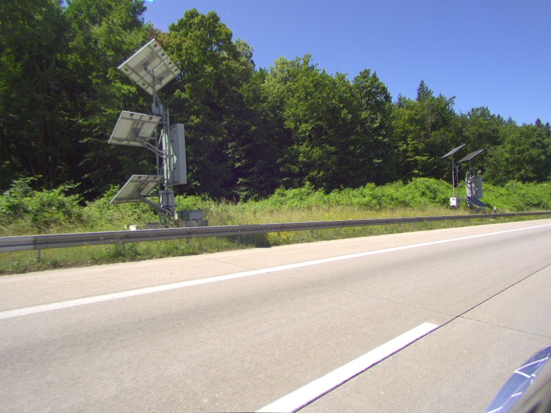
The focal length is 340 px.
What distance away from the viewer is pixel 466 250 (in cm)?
1144

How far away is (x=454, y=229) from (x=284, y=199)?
33.1 ft

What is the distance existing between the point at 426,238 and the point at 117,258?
489 inches

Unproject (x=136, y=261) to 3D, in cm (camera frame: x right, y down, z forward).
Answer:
(-353, 134, 845)

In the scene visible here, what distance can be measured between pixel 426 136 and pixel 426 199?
4502 centimetres

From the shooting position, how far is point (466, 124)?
73347 mm

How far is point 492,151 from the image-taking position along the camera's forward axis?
3270 inches

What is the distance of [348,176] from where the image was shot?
151ft

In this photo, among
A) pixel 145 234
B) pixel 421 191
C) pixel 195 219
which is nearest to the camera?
pixel 145 234

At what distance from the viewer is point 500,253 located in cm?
1074

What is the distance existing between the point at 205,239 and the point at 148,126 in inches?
172

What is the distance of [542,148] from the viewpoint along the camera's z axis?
3237 inches

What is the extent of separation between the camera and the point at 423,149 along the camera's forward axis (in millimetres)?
65656

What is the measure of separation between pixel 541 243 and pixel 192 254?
13.2 metres

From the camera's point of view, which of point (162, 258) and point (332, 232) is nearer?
point (162, 258)

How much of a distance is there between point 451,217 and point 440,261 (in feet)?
56.0

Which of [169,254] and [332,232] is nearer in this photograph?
[169,254]

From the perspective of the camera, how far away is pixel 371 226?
56.6 feet

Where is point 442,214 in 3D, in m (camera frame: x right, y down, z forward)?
(11.94, 0.53, 25.52)

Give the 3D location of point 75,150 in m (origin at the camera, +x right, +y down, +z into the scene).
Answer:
(-22.81, -6.15, 37.33)

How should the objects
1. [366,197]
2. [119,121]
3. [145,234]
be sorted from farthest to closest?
1. [366,197]
2. [119,121]
3. [145,234]

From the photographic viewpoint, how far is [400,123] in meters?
68.8

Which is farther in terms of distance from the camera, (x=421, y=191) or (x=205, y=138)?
(x=421, y=191)
